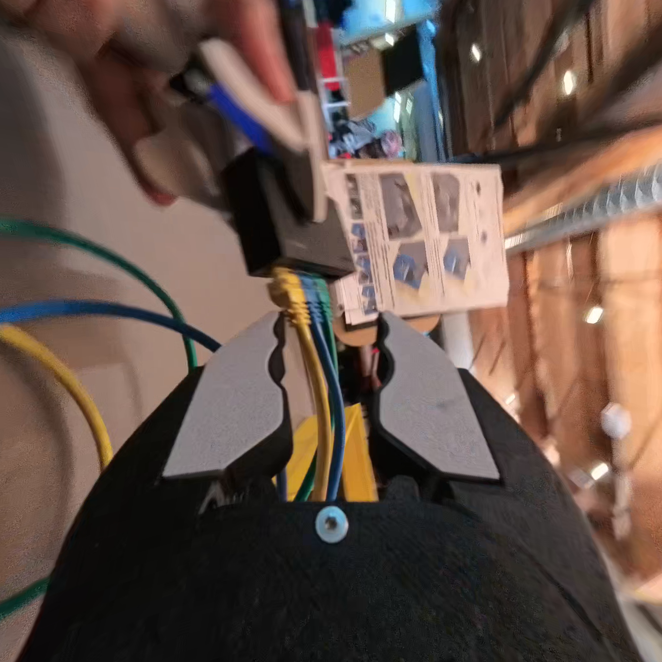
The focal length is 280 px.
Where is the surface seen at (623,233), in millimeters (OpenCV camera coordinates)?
(2792, -925, 2647)

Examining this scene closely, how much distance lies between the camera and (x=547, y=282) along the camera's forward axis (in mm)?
3948

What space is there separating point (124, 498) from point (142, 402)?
16.9 centimetres

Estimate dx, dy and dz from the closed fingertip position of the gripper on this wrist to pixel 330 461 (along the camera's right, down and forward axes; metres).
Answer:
(0.000, 0.071, -0.011)

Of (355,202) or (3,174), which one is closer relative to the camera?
(3,174)

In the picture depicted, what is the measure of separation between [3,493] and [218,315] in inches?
8.04

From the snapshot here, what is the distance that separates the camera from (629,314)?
107.30 inches

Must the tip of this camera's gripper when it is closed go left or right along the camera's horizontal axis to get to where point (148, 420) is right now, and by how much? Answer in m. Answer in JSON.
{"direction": "left", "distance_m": 0.049}

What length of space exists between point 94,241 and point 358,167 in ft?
1.486

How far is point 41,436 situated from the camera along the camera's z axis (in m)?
0.140

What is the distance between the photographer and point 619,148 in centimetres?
221.4

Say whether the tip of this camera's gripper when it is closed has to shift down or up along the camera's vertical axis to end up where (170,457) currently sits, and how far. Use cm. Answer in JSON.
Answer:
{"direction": "down", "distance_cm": 3.8}

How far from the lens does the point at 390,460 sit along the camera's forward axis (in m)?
0.071

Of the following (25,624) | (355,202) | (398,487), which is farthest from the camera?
(355,202)

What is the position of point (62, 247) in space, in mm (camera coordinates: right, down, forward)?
(-156, -48, 161)

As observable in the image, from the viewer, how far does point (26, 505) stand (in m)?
0.130

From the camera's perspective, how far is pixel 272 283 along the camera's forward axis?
0.133 metres

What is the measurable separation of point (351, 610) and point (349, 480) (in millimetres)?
544

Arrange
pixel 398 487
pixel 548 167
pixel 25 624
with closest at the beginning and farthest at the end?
pixel 398 487 < pixel 25 624 < pixel 548 167

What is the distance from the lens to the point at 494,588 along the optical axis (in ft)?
0.140

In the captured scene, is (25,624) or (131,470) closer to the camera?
(131,470)

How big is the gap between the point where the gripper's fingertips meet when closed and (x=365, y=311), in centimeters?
38.0

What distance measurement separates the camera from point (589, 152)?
2.493 m

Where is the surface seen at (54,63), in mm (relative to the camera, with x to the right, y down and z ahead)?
(-170, -165, 171)

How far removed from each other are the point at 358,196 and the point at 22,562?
55.3 centimetres

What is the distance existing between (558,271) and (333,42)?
389.9 centimetres
